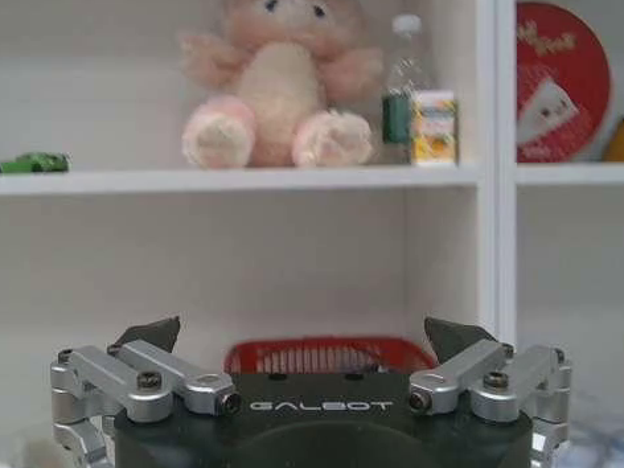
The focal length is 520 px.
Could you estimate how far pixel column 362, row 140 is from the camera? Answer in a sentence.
Pixel column 362, row 140 has a depth from the camera of 515 mm.
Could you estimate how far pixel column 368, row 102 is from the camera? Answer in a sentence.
Pixel column 368, row 102 has a depth from the camera of 631 mm.
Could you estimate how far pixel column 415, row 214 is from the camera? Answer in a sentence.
Pixel column 415, row 214 has a depth from the camera of 703 mm.
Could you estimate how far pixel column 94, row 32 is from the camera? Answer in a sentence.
Pixel column 94, row 32 has a depth from the camera of 672 mm.
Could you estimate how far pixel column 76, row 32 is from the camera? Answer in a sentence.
Pixel column 76, row 32 has a depth from the camera of 669 mm.
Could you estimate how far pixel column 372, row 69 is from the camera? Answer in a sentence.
Pixel column 372, row 69 has a depth from the camera of 596 mm.
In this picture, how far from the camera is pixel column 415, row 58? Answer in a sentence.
The depth of pixel column 415, row 58 is 599 mm.
